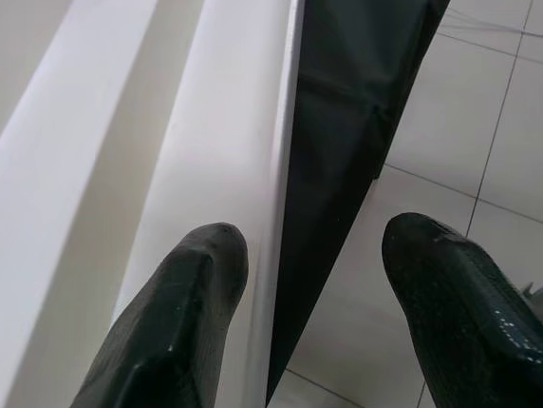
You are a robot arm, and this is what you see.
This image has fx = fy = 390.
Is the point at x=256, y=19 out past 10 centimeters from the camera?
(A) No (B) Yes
B
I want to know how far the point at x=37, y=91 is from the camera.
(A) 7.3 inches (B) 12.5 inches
A
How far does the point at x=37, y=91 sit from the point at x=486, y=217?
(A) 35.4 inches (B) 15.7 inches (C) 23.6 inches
A
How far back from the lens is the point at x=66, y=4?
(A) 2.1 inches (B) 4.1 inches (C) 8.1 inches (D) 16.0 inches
C
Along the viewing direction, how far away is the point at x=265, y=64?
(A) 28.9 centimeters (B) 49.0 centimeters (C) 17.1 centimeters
C
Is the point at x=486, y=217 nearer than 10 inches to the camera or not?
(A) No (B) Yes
A
